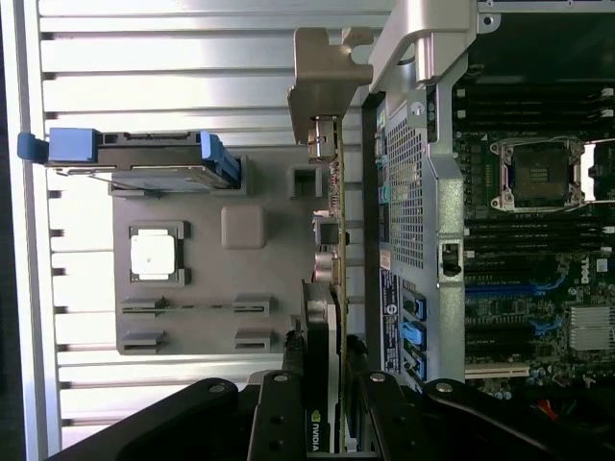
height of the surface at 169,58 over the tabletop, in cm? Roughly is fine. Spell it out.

Zero centimetres.

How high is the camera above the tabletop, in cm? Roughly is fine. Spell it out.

Thirty-nine centimetres.

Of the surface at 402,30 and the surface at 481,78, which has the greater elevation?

The surface at 402,30.

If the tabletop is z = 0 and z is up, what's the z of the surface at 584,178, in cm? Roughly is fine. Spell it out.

Two centimetres.

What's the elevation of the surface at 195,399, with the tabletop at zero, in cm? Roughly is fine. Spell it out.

Thirty centimetres.

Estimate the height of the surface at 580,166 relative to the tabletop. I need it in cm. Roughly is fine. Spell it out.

Two centimetres.

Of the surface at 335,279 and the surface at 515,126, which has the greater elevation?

The surface at 335,279.

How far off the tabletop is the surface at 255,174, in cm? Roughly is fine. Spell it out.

Zero centimetres.

